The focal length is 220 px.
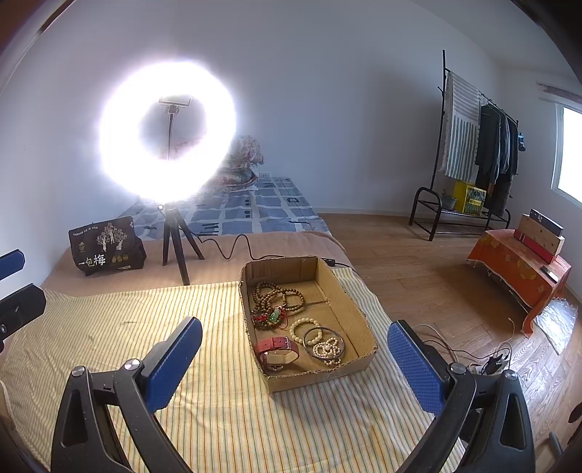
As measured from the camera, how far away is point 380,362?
322 mm

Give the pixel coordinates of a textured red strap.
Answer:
(278,351)

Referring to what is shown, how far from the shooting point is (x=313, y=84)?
1347mm

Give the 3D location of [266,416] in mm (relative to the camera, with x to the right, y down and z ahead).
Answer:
(-35, 220, 241)

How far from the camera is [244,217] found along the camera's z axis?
2.934 ft

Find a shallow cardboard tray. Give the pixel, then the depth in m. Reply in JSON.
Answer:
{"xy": [364, 320], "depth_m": 0.329}

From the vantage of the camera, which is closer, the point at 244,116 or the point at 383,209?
the point at 244,116

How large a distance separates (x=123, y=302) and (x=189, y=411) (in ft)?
1.001

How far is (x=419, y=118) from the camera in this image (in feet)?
5.064

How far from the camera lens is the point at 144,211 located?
931mm

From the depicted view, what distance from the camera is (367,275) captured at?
1.127m

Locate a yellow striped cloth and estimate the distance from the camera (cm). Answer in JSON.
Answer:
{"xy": [218, 400], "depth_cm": 25.3}

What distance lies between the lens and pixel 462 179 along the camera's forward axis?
149.7cm

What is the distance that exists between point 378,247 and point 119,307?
141.5 cm

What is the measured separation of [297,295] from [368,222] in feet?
5.044

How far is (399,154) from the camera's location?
5.649 feet

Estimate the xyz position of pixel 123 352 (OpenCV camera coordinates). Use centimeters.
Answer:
(-30.0, 17.7, 28.2)

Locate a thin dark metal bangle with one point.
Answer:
[323, 344]

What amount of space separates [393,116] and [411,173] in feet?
1.887

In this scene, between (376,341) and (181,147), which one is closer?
(376,341)

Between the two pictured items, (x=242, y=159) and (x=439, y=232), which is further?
(x=439, y=232)
